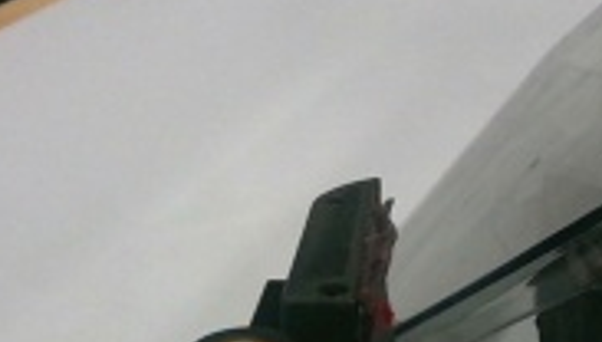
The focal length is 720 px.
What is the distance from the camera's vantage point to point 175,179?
0.305 meters

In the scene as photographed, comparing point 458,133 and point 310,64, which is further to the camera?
point 310,64

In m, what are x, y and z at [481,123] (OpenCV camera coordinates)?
(0.081, -0.021, 0.313)

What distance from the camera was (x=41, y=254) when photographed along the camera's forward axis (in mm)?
278

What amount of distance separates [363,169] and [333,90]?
6.5 centimetres

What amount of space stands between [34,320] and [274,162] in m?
0.110

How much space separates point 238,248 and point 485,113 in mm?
129

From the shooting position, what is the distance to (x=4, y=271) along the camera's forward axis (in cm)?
27.3

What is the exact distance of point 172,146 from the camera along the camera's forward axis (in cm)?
32.4

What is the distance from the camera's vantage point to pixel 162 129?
336 mm

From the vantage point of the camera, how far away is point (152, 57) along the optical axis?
392 mm

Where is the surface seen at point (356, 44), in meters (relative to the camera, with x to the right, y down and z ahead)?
(0.031, -0.066, 0.381)

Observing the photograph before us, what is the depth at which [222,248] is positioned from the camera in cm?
26.9

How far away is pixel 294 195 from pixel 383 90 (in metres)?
0.084

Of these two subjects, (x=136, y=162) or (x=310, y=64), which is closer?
(x=136, y=162)

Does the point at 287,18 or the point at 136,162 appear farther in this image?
the point at 287,18

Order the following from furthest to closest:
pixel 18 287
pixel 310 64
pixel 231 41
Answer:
pixel 231 41
pixel 310 64
pixel 18 287

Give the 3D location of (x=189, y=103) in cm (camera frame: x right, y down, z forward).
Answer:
(-5.1, -3.1, 35.2)

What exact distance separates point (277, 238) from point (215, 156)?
0.202 ft

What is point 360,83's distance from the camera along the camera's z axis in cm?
34.9

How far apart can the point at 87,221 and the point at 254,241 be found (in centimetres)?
6.9

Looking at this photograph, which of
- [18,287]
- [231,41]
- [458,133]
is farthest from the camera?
[231,41]

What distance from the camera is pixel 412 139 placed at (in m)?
0.309
